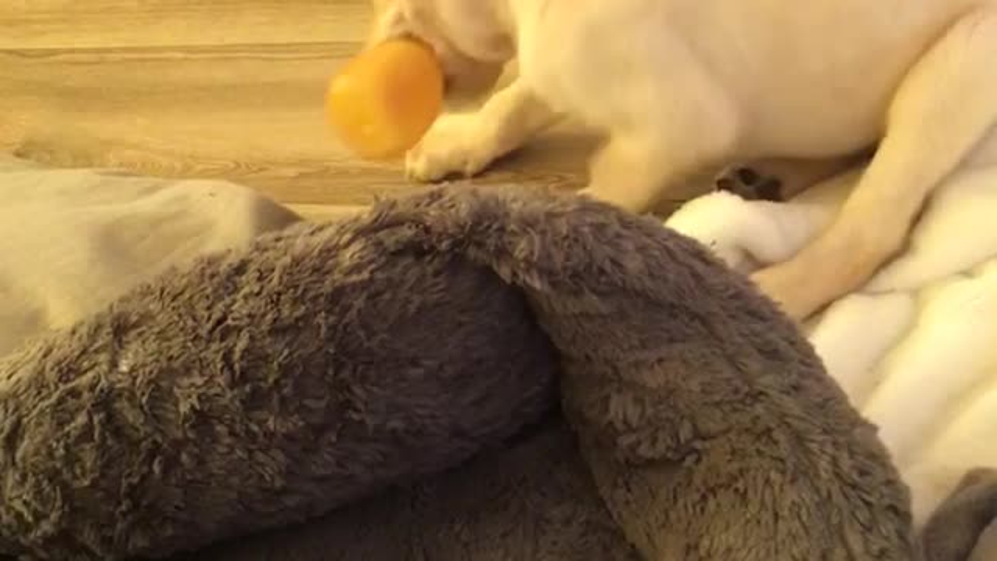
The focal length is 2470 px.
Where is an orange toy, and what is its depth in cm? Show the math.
Location: (387, 98)
Edge pixels: (345, 142), (430, 50)
Apparent size = √((430 − 345)² + (142 − 50)²) = 125 px
Real size ≈ 7.8 cm
Depth = focal length × real size ÷ apparent size = 2470 × 7.8 ÷ 125 = 154.1 cm
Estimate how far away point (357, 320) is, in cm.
120.2
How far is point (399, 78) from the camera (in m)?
1.520
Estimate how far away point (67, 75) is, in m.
1.828
